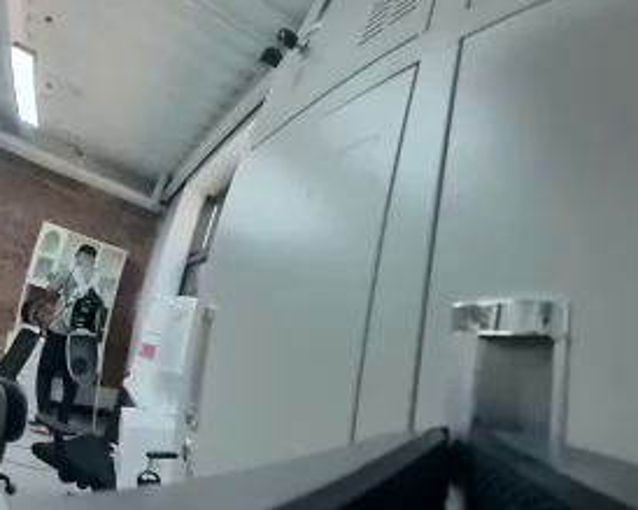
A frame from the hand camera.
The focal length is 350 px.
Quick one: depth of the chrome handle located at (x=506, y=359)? approximately 10.1 cm
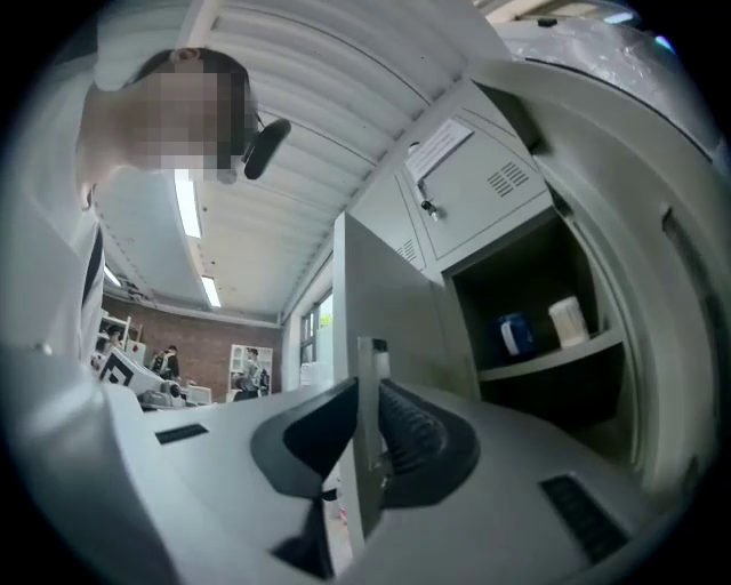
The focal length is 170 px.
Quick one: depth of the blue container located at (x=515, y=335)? approximately 24.4 cm
